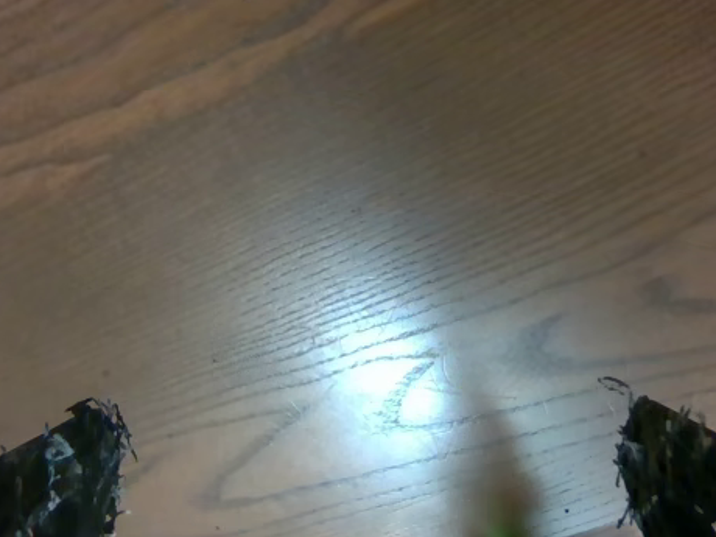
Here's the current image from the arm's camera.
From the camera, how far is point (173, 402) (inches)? roughly 12.6 in
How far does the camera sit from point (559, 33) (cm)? roughly 23.6 cm
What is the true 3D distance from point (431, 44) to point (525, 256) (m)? roughly 0.120 m
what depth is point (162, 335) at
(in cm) roughly 30.3 cm
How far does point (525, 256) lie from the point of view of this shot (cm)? roughly 27.5 cm
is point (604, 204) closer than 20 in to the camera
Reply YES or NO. YES
